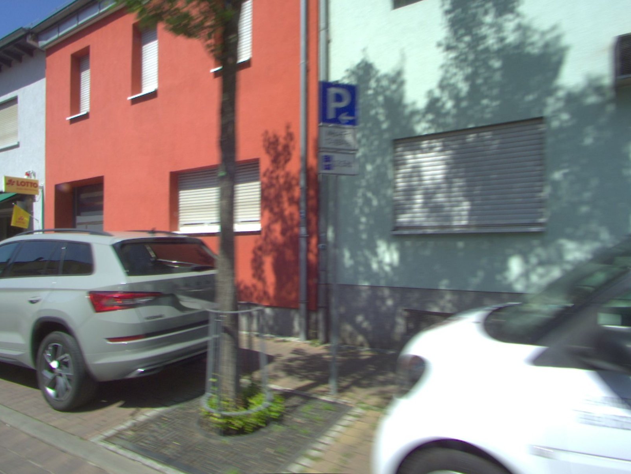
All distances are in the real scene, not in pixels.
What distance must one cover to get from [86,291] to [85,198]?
8.22 meters

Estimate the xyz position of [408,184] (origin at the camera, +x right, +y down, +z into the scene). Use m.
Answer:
(1.30, -0.71, 5.47)

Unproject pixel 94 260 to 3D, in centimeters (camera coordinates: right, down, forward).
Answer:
(-202, 20, 347)

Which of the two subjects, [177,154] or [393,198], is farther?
[177,154]

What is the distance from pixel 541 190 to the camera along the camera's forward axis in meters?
4.70

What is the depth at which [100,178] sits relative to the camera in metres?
9.46

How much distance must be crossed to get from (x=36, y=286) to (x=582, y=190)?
5822mm

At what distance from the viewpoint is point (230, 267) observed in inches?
122

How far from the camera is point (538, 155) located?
4703 mm

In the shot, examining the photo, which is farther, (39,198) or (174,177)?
(39,198)

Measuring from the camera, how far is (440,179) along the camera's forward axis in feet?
17.2

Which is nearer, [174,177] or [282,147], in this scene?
[282,147]

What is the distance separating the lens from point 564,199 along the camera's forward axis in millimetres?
4529

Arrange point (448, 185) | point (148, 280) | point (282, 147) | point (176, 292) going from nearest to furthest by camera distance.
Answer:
1. point (148, 280)
2. point (176, 292)
3. point (448, 185)
4. point (282, 147)

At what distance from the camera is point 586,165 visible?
4.45 meters

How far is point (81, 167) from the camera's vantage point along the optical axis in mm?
9434

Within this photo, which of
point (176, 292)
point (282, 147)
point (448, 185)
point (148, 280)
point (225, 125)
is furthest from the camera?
point (282, 147)

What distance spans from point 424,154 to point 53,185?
9.75 meters

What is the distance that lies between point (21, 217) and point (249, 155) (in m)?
7.70

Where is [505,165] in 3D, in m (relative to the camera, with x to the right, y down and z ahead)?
(2.35, -0.85, 4.89)

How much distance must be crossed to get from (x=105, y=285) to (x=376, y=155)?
3.89m

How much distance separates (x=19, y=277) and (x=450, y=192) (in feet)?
16.6

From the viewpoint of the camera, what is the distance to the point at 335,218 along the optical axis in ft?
19.7
